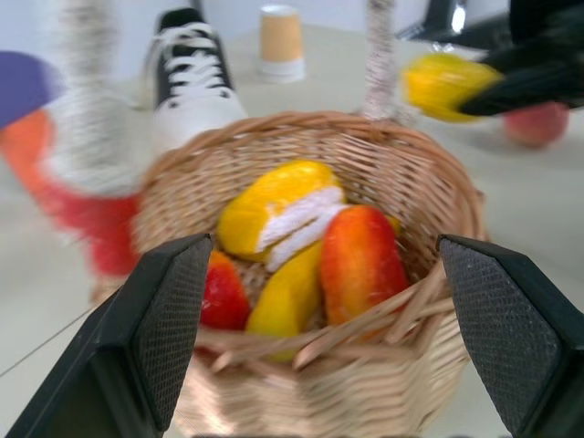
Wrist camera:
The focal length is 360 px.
Tell me the distance from the viewpoint to pixel (453, 245). Use meters. No need to be exact.
0.10 m.
Which is further into the scene, pixel (276, 313) or pixel (119, 170)?
Pixel (276, 313).
How far does pixel (335, 328) lie from the point of view of this shot (meters)? No need to be exact.
0.12 m.
Can you see whether pixel (419, 400) or pixel (539, 378) is farther from the camera?
Pixel (419, 400).
